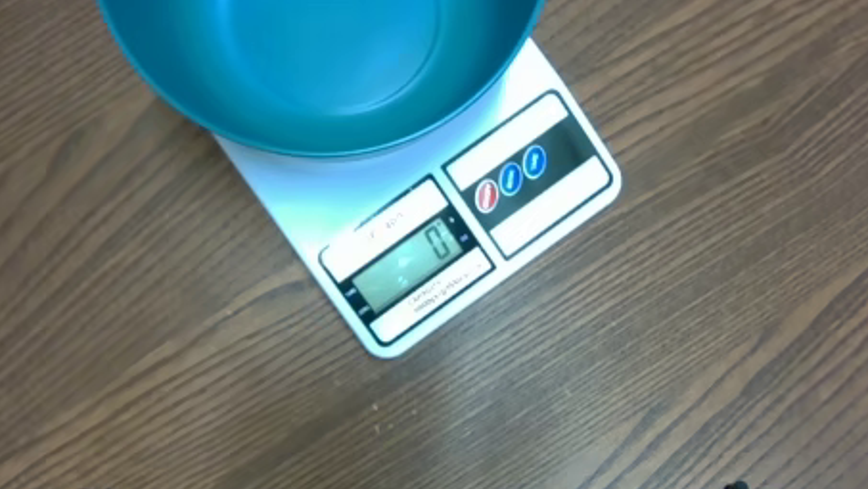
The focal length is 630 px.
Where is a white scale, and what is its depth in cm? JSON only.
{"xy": [416, 221], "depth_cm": 29.9}
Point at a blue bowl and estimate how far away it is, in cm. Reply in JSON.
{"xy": [319, 58], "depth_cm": 29.1}
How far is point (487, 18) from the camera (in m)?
0.277
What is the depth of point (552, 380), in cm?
31.8
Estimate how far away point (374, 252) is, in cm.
29.9
